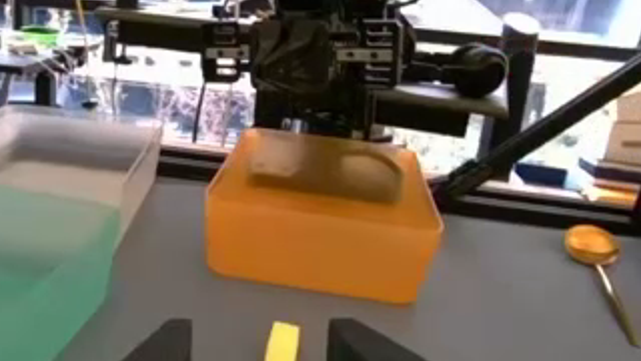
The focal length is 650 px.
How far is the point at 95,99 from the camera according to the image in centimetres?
257.4

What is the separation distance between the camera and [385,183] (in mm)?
605

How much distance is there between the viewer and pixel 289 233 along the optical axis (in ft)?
1.607

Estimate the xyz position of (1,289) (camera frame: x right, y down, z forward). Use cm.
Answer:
(-23.1, 7.9, 43.6)

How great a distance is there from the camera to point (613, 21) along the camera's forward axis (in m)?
3.446

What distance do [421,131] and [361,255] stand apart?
688 mm

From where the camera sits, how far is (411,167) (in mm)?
662

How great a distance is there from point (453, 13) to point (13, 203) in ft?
10.281

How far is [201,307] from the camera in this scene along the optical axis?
0.467 meters

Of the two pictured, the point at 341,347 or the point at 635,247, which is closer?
the point at 341,347

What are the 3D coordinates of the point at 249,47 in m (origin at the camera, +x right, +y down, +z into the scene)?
(-0.067, -0.121, 0.602)

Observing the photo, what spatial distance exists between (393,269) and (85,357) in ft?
0.762

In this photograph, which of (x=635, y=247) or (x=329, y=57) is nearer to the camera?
(x=329, y=57)

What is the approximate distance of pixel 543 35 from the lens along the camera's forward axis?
3.453 meters

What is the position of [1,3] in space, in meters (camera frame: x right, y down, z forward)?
(-1.658, -0.935, 3.214)

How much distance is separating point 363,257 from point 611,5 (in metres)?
3.326

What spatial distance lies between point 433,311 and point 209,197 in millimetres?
196

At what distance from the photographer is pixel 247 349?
425mm

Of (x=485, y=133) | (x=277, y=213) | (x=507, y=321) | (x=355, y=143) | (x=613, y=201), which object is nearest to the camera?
(x=277, y=213)

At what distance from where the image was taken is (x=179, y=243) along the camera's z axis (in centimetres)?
56.6

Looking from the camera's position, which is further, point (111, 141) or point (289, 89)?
point (111, 141)

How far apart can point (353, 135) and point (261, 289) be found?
0.930ft

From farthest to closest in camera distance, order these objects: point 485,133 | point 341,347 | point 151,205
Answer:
point 485,133
point 151,205
point 341,347
